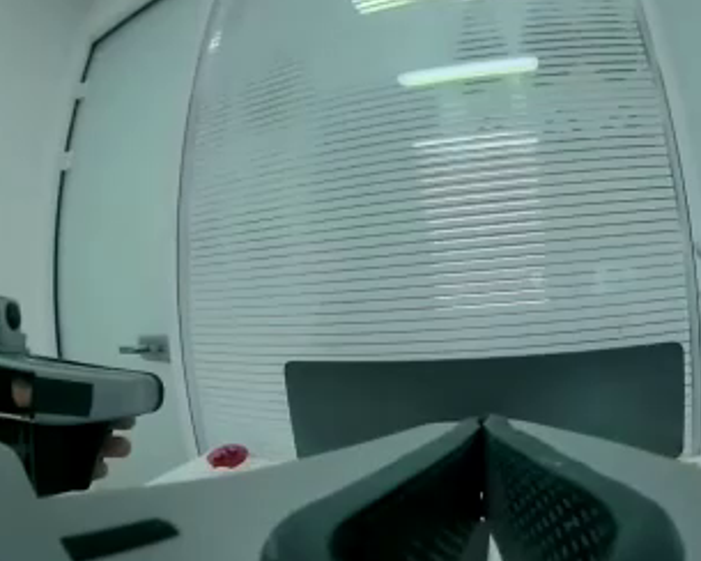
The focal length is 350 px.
> distance from camera to the surface at (490,304)? (Unit: cm) A rough figure will do.
about 61 cm
> distance from camera to the surface at (290,408)? (Unit: cm) A rough figure will do.
about 78 cm
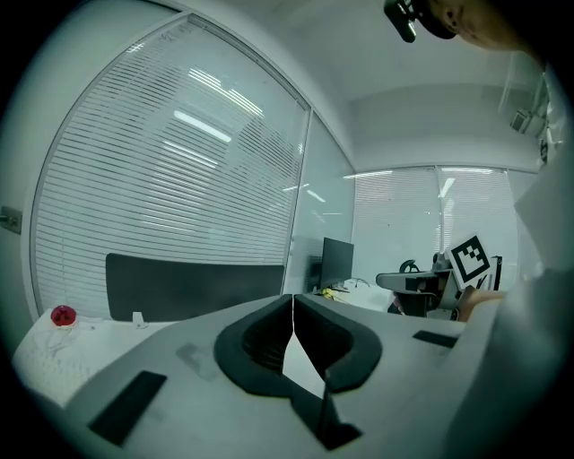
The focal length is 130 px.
> distance from camera to the surface at (234,289)? (Unit: cm) A rough figure will do.
about 55 cm
> distance from camera to the surface at (377,206)? (Unit: cm) A rough figure will do.
about 161 cm
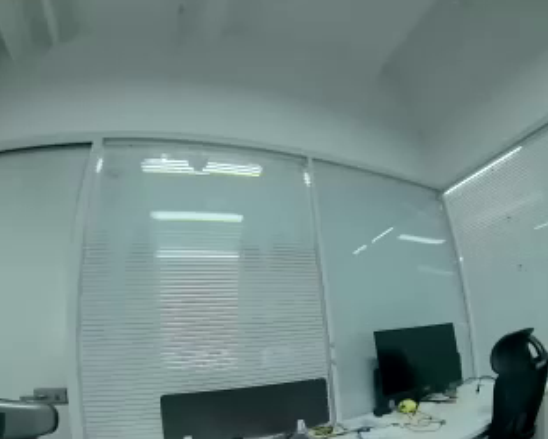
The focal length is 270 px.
> distance from camera to the surface at (210,267)? (Unit: cm) A rough figure will do.
about 128 cm
> distance from camera to the surface at (289,394)? (Unit: cm) A rough figure will do.
about 104 cm
